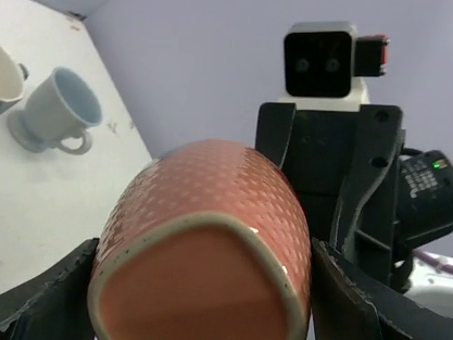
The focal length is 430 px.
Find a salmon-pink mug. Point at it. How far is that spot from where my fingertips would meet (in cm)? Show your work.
Where the fingertips would meet: at (206, 265), depth ≈ 14.8 cm
Salmon-pink mug: at (199, 292), depth ≈ 10.2 cm
Forward = object depth - fingertip depth = 10.2 - 14.8 = -4.6 cm
Right of the fingertips ≈ 0.1 cm
Down from the fingertips ≈ -0.1 cm
Straight-line distance = √(forward² + right² + down²) = √((-4.6)² + 0.1² + (-0.1)²) = 4.6 cm
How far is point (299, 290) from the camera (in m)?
0.104
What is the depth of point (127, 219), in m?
0.111
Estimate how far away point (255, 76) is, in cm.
85.6
